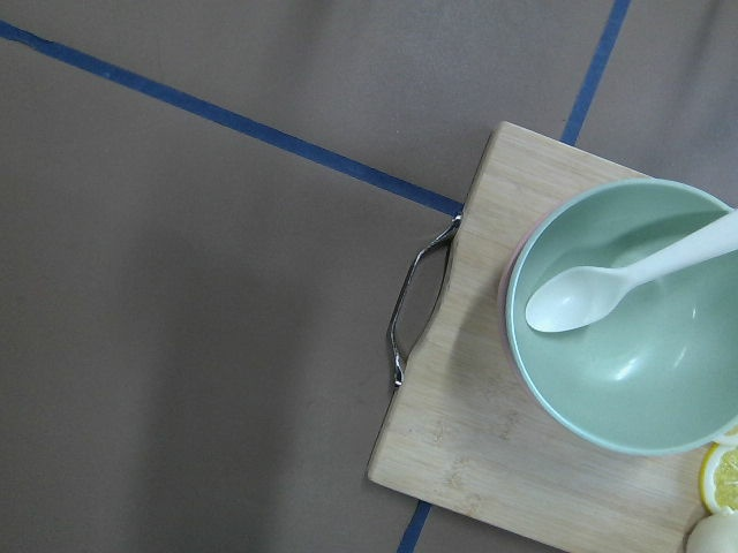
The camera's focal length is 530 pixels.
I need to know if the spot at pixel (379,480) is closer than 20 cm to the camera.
no
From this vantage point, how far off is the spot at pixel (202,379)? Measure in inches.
13.2 in
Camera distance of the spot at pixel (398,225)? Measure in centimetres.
33.9 cm
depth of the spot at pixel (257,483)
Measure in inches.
13.3 in
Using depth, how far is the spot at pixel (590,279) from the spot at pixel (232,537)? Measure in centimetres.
26.8 cm
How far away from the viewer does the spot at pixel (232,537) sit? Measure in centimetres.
33.6 cm
